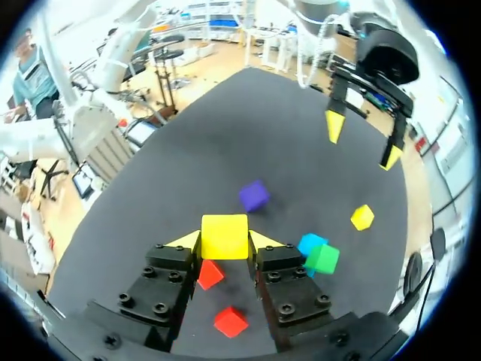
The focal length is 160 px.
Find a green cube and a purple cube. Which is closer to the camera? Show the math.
Green cube: pixel (323, 259), depth ≈ 13.8 cm
Purple cube: pixel (254, 195), depth ≈ 20.8 cm
Comparison: 13.8 < 20.8
Answer: green cube
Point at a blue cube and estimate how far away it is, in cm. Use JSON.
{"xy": [310, 240], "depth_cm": 17.9}
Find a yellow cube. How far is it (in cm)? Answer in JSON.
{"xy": [224, 233], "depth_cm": 9.7}
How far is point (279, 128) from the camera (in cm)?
31.8
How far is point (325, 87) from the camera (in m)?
2.06
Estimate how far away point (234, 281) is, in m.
0.18
